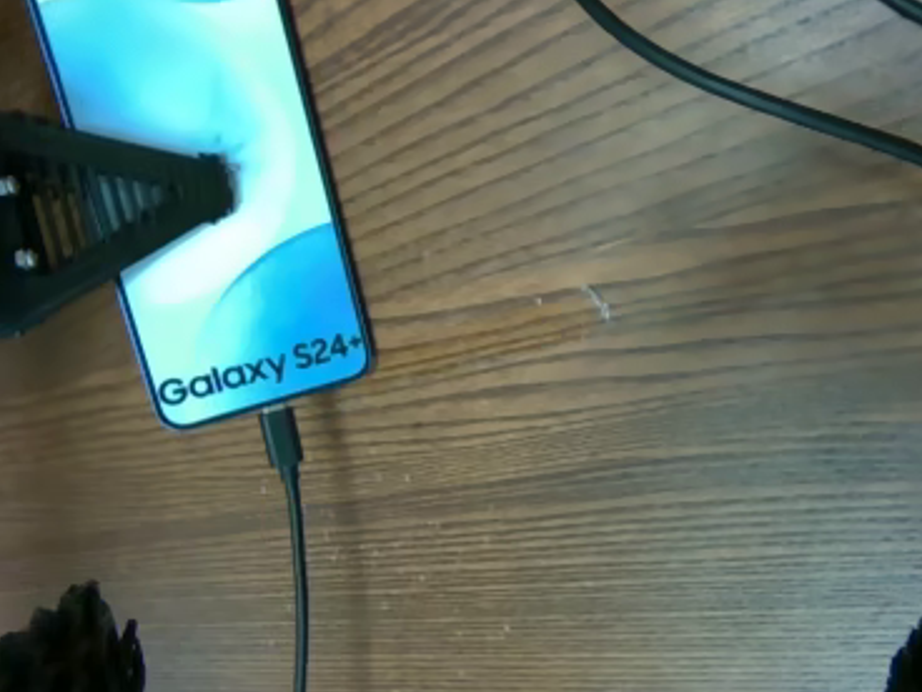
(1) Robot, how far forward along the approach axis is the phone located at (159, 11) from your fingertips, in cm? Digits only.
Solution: 21.4
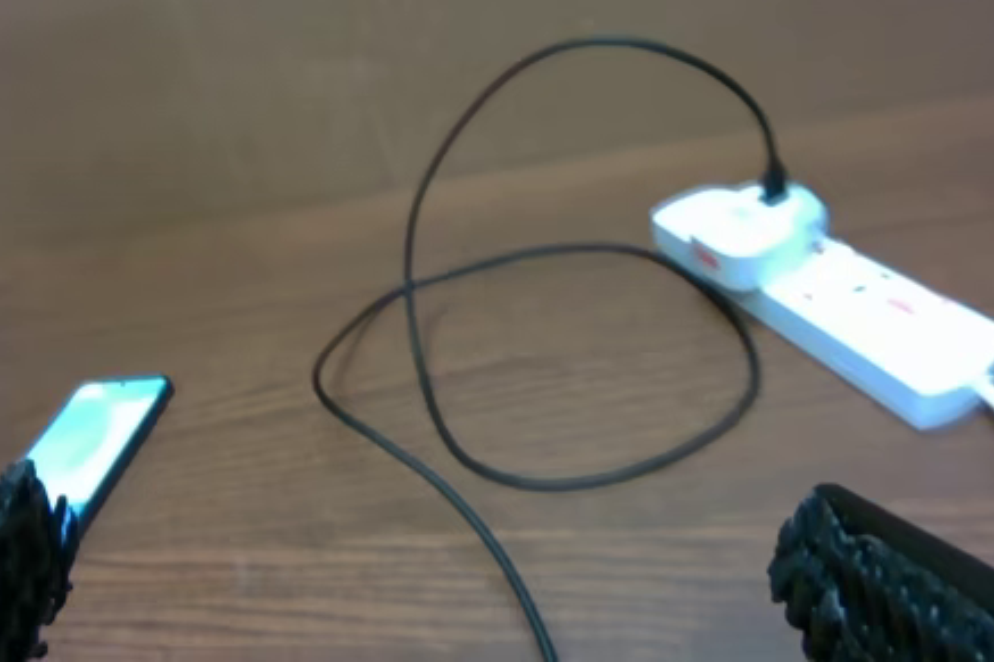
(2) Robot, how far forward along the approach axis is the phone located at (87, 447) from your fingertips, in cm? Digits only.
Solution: 28.8
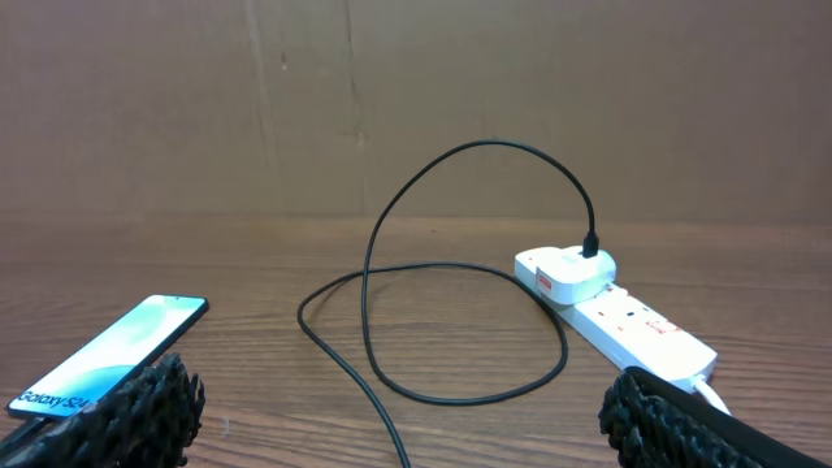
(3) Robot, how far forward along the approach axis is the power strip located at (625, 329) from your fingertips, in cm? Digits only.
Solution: 21.5
